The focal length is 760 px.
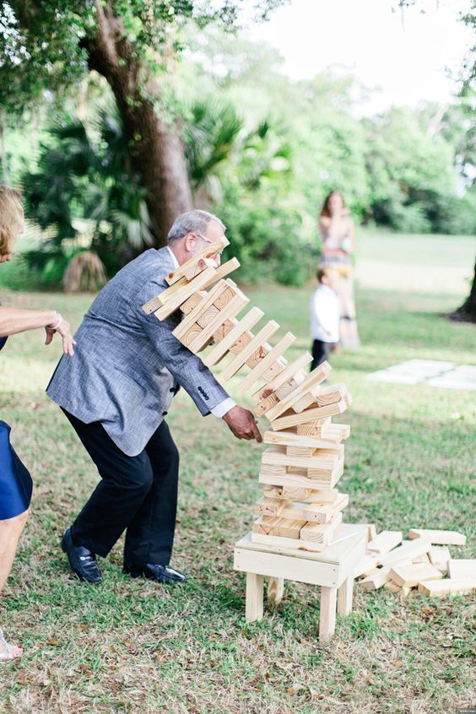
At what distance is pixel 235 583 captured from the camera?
4039mm

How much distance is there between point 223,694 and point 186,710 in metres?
0.18

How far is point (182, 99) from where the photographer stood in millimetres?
12656

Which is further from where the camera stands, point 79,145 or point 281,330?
point 79,145

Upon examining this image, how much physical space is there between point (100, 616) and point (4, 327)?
1522 mm

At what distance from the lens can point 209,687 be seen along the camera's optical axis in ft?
10.1

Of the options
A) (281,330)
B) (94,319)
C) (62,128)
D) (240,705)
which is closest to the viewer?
(240,705)

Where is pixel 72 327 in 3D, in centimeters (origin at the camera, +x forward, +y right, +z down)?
(1176, -257, -47)

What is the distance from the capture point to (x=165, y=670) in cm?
319

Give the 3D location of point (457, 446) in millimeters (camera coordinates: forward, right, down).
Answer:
(6461, 1875, 767)

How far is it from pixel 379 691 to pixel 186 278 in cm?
191

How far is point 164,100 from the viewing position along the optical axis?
11.0 meters

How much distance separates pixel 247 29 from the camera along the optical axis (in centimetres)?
653

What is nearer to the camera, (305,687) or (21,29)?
(305,687)

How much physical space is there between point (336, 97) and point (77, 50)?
36817mm

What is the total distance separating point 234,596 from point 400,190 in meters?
40.3

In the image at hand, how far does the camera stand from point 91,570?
156 inches

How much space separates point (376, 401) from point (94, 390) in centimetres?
489

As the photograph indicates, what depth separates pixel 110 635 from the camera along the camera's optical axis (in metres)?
3.45

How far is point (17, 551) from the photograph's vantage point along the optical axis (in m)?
4.36

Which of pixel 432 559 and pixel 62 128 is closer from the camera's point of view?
pixel 432 559

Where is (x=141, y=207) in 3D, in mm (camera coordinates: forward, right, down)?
(14742, -1881, -2916)

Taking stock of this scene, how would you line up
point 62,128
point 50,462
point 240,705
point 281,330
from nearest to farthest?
point 240,705
point 50,462
point 281,330
point 62,128
